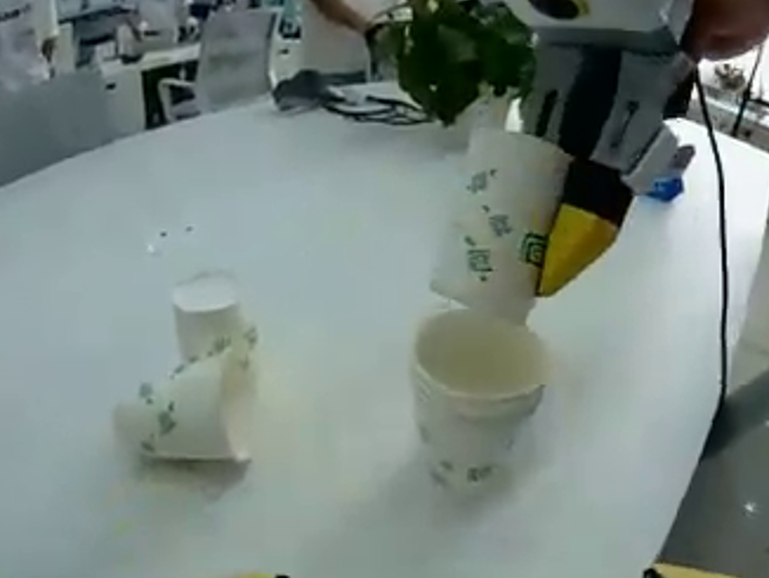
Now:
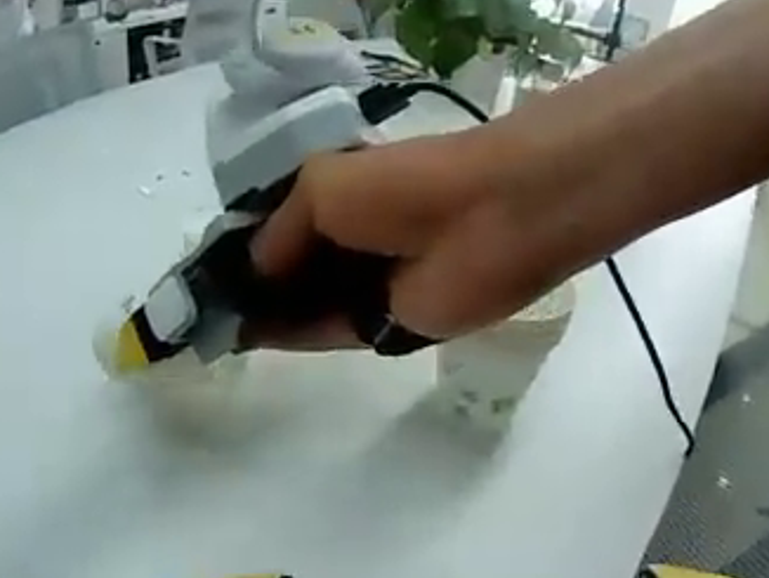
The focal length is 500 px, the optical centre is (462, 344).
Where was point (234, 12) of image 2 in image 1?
[247, 54]
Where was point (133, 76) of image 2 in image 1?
[149, 121]
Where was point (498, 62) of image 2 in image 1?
[500, 104]
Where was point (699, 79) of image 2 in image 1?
moved
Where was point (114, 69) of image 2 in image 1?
[129, 113]
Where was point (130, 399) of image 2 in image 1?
[139, 450]
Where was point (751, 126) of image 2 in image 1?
moved
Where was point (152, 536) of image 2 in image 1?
out of view
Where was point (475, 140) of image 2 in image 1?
moved
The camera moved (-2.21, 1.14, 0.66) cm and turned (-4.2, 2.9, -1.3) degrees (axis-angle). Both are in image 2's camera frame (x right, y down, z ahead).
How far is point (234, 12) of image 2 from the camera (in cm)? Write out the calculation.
Same point in image 1: (247, 54)
Lens distortion: too large to triangulate
Depth by eye: about 184.4 cm
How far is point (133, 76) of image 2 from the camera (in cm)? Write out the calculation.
Same point in image 1: (149, 121)
Lens distortion: too large to triangulate
Depth by eye: about 204.7 cm
